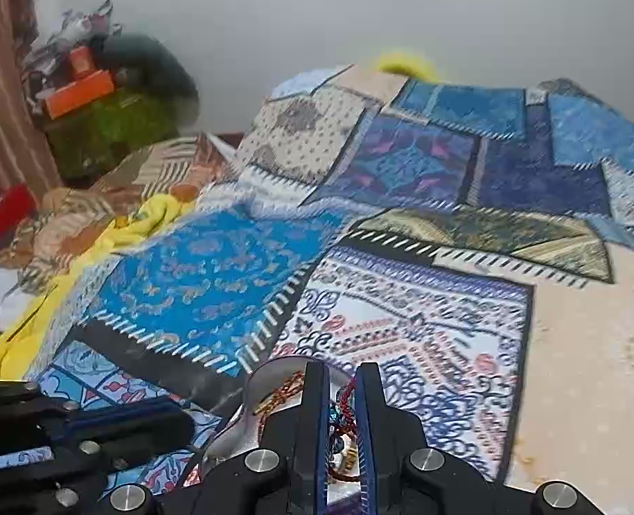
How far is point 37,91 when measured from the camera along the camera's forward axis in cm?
148.9

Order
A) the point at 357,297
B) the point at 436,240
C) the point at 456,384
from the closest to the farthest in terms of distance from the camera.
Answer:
the point at 456,384 → the point at 357,297 → the point at 436,240

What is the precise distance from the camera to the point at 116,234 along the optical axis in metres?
0.644

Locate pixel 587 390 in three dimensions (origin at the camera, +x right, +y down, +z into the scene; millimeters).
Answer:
(173, 85, 226)

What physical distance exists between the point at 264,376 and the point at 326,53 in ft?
4.907

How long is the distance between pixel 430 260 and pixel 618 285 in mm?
168

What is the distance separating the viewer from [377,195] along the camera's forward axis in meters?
0.553

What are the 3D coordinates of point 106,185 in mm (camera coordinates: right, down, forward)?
(-639, -221, 1176)

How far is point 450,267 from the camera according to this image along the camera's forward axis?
1.099 feet

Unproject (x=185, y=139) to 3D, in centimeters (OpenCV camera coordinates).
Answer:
(-38.4, -34.4, 117.6)

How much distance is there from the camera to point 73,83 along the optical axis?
135.2cm

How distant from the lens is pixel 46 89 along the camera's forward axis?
1.464 meters

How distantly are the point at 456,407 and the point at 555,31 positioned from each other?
1.413 meters

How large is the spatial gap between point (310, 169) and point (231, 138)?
563mm

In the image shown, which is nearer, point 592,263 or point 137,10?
point 592,263

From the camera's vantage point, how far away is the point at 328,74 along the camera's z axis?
0.830 meters

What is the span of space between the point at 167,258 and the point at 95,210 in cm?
73.2

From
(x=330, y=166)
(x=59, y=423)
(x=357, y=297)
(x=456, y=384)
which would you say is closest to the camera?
(x=59, y=423)

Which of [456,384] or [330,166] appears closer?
[456,384]

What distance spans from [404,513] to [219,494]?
34mm

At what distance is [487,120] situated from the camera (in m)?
0.722

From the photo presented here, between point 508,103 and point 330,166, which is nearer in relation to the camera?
point 330,166

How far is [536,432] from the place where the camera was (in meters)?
0.209
